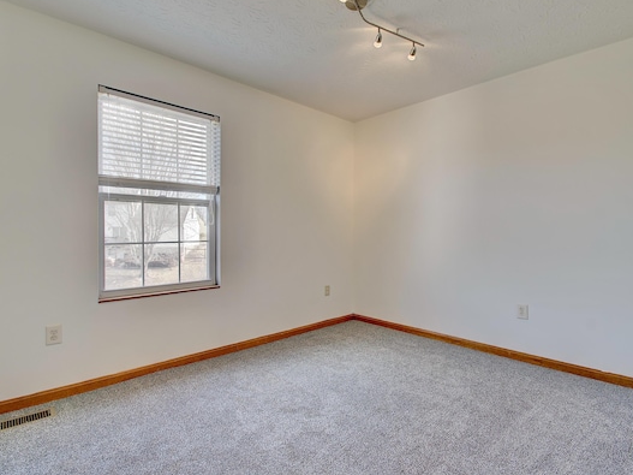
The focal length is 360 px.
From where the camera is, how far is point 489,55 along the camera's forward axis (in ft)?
8.57

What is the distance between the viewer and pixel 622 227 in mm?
2424

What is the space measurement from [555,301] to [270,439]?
2.35 m

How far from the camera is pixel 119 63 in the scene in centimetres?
252

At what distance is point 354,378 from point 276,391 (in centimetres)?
58

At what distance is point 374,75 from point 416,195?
1.28m

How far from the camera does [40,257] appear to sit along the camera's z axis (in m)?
2.24

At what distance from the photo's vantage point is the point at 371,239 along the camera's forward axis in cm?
412

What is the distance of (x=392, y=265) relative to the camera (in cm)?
391

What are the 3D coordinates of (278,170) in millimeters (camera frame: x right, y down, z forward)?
(-374, -661, 3513)

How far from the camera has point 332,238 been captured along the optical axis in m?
4.08

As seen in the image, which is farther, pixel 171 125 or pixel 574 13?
pixel 171 125

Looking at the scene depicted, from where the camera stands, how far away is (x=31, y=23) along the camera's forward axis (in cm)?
218

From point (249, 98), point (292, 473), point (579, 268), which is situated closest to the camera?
point (292, 473)

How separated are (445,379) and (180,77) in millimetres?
3023

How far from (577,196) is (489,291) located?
3.37ft

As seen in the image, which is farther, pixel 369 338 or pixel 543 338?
pixel 369 338

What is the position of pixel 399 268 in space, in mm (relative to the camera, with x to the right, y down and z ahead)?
(897, 336, 3837)

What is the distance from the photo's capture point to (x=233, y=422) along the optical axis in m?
2.02

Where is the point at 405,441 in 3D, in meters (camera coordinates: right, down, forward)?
(0.45, 1.03, 1.81)

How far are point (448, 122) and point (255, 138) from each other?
1.84 meters

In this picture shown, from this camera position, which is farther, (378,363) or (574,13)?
(378,363)

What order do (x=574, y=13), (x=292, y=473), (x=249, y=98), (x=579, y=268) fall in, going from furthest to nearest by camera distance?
1. (x=249, y=98)
2. (x=579, y=268)
3. (x=574, y=13)
4. (x=292, y=473)
